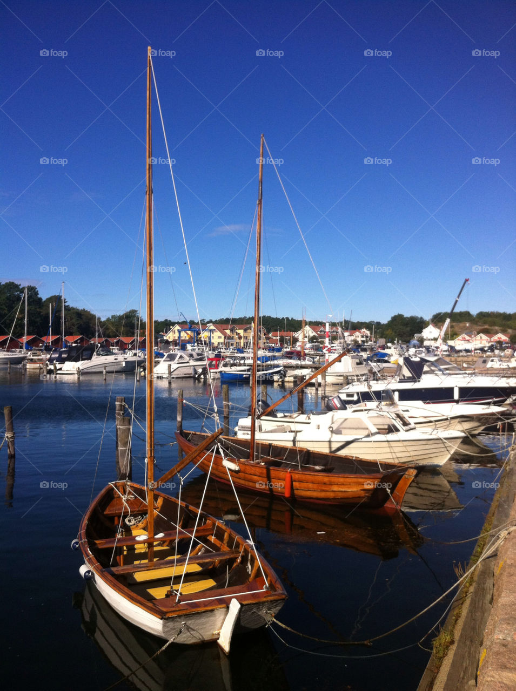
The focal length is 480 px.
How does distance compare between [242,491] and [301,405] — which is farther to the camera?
[301,405]

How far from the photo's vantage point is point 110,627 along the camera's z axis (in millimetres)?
8211

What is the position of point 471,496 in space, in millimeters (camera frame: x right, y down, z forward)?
(6895, 4884, 15609)

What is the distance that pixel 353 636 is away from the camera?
8.10m

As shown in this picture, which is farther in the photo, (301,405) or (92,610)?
(301,405)

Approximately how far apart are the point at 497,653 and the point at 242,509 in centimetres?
1146

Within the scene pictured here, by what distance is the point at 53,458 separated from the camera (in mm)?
19797

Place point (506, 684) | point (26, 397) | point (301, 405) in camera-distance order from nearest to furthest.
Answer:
point (506, 684) < point (301, 405) < point (26, 397)

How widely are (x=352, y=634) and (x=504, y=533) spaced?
3231 mm

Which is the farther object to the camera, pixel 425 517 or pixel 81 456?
pixel 81 456

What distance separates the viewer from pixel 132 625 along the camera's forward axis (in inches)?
318

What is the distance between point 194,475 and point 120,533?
8290mm

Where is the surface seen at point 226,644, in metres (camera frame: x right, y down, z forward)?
(-0.45, 4.27, 6.90)

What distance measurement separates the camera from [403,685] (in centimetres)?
686

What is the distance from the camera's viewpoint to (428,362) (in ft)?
95.4

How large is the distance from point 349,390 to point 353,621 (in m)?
21.6

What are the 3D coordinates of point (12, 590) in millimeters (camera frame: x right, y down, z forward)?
(-4728, 4733, 9336)

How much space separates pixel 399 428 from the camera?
16891 millimetres

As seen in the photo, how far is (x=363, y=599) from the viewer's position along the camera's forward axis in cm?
926

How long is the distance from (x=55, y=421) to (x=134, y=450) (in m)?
9.15

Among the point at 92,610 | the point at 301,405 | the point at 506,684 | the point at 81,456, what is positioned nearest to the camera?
the point at 506,684

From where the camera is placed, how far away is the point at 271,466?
1450 cm

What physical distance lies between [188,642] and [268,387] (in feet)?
149
